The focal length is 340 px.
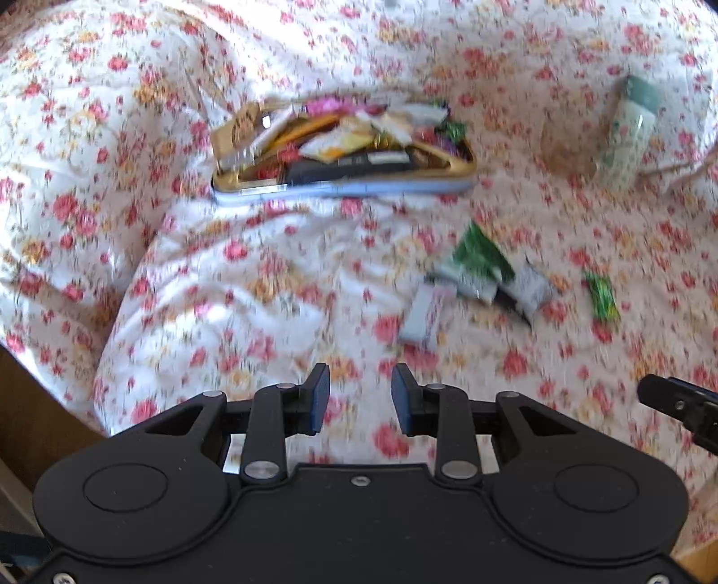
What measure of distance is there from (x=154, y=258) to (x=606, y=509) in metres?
0.394

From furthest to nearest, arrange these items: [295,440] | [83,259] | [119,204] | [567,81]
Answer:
[567,81]
[119,204]
[83,259]
[295,440]

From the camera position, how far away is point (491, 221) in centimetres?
34.3

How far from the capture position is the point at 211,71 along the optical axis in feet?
1.163

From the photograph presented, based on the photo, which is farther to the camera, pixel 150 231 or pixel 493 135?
pixel 493 135

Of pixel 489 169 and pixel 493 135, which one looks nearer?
pixel 489 169

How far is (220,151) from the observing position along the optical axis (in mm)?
343

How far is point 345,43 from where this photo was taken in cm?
38.3

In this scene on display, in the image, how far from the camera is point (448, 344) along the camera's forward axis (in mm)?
267

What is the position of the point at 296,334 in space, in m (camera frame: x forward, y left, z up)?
(0.271, 0.054, -0.035)

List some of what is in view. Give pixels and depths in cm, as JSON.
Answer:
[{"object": "tin", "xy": [341, 186], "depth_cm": 33.3}, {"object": "bed", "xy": [251, 288], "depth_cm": 29.4}]

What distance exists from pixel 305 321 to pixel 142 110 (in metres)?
0.299

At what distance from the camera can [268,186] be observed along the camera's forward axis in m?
0.328

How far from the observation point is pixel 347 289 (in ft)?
0.971

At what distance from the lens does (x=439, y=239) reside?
12.82 inches

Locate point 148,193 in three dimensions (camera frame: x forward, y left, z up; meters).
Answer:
(0.352, 0.275, 0.127)

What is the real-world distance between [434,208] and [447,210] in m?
0.014

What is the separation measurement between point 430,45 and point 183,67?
1.069ft
